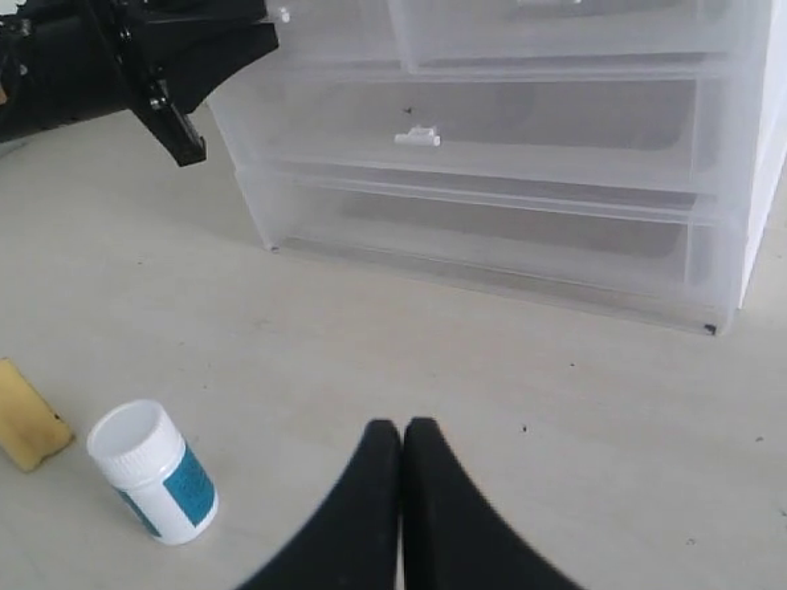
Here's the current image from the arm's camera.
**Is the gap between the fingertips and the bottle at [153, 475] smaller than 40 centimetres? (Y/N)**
Y.

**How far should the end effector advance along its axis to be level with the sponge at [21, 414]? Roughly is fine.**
24 centimetres.

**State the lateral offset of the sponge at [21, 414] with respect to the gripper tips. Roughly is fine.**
23 centimetres to the left.

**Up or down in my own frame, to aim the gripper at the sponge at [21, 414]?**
Down.

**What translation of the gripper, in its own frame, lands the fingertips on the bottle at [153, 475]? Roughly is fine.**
11 centimetres to the left / 11 centimetres down / 15 centimetres forward.

